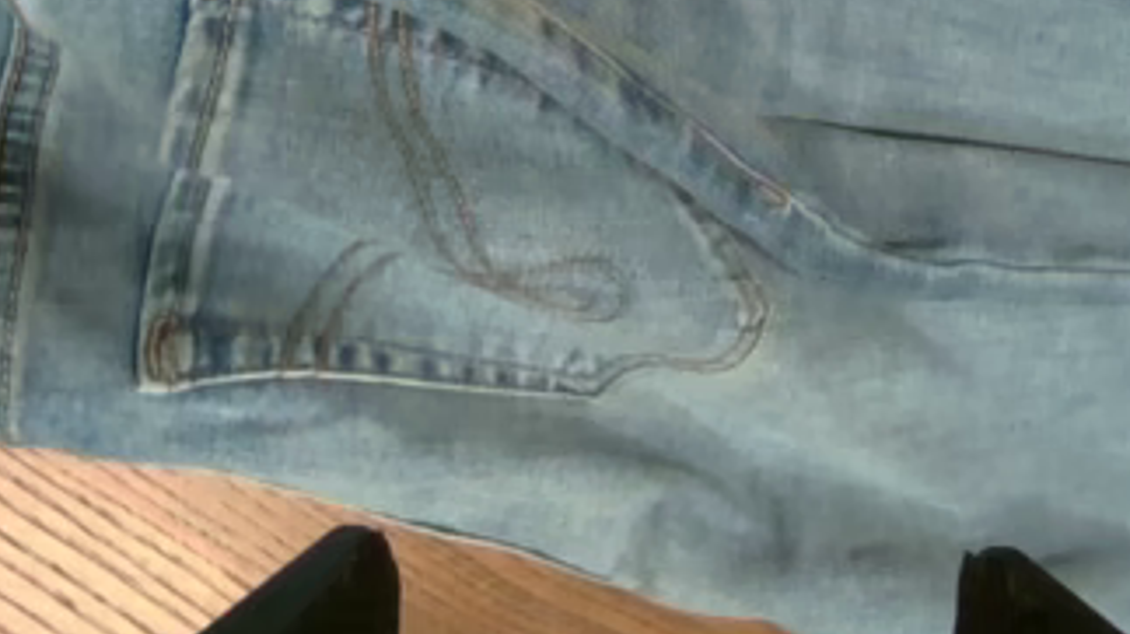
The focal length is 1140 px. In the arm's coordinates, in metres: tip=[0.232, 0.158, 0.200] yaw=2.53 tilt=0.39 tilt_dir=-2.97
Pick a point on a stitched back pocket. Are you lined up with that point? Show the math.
Stitched back pocket: pixel (411, 236)
Going straight down, the gripper lands at: (453, 183)
Gap right in the image ≈ -0.010 m
Gap up in the image ≈ -0.013 m
Image right, in the arm's axes = (cos(yaw), sin(yaw)) = (cos(2.53), sin(2.53)) = (-0.819, 0.574)
Image up, in the arm's axes = (-sin(yaw), cos(yaw)) = (-0.574, -0.819)
Move = gap right × image right + gap up × image up = -0.010 × (-0.819, 0.574) + (-0.013) × (-0.574, -0.819) = (0.016, 0.005) m
Goal = tip + move = (0.232, 0.158) + (0.016, 0.005) = (0.248, 0.163) m
Length of the move = √(0.016² + 0.005²) = 0.017 m
Lined up (within 0.02 m)? 0.017 < 0.02, so yes
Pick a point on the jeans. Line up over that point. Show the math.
Jeans: pixel (278, 78)
Going straight down, the gripper lands at: (453, 183)
Gap right in the image ≈ -0.040 m
Gap up in the image ≈ 0.026 m
Image right, in the arm's axes = (cos(yaw), sin(yaw)) = (cos(2.53), sin(2.53)) = (-0.819, 0.574)
Image up, in the arm's axes = (-sin(yaw), cos(yaw)) = (-0.574, -0.819)
Move = gap right × image right + gap up × image up = -0.040 × (-0.819, 0.574) + 0.026 × (-0.574, -0.819) = (0.018, -0.044) m
Goal = tip + move = (0.232, 0.158) + (0.018, -0.044) = (0.250, 0.114) m
Length of the move = √(0.018² + (-0.044)²) = 0.048 m
Lined up already (within 0.02 m)? 0.048 ≥ 0.02, so no
